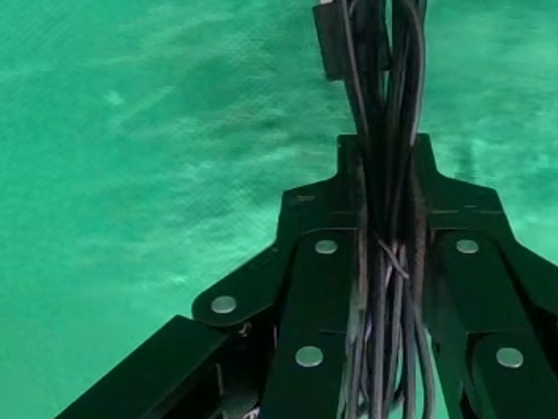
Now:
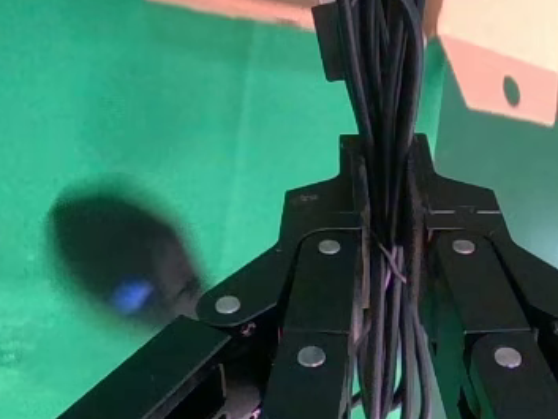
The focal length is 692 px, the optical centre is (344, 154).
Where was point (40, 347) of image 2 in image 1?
out of view
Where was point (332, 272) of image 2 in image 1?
on the gripper
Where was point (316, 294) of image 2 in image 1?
on the gripper
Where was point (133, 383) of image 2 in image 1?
on the gripper
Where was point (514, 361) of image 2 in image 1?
on the gripper
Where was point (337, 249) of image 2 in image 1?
on the gripper
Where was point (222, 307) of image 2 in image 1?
on the gripper
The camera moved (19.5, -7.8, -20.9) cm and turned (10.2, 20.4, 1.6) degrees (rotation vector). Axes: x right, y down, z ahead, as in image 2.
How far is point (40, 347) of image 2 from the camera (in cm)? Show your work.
In image 1: out of view, so can't triangulate
Depth ~ 41.2 cm
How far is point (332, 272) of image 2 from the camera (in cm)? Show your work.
In image 1: it moves with the camera, so can't triangulate
Depth ~ 10.9 cm
